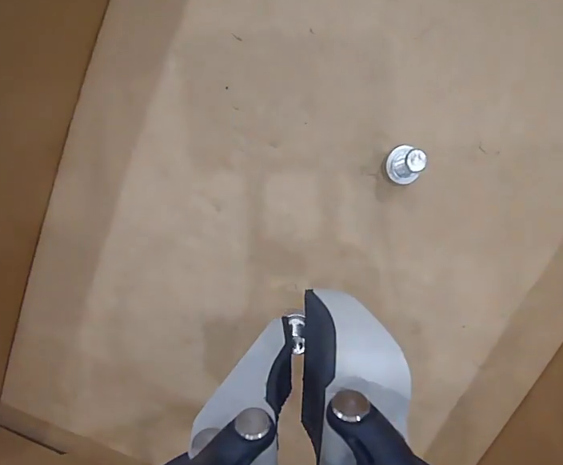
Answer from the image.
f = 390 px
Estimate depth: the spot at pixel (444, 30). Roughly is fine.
5 inches.
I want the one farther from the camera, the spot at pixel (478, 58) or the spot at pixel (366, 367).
The spot at pixel (478, 58).
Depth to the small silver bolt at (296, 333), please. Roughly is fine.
5 inches.
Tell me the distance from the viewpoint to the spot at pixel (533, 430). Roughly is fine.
5 inches.
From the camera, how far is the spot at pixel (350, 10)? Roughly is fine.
5 inches.
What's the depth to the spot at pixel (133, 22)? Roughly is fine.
5 inches.
